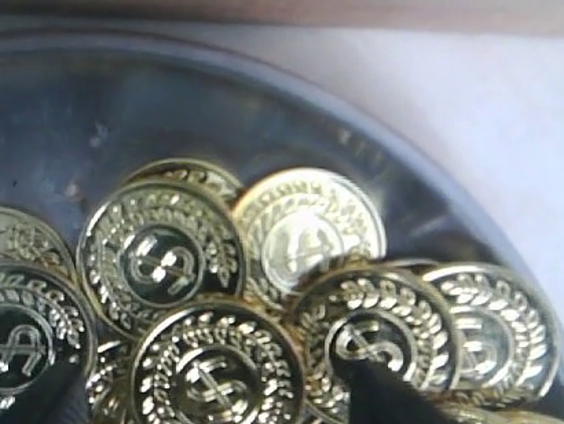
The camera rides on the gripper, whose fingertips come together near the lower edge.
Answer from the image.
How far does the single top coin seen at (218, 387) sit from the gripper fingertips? 0.6 cm
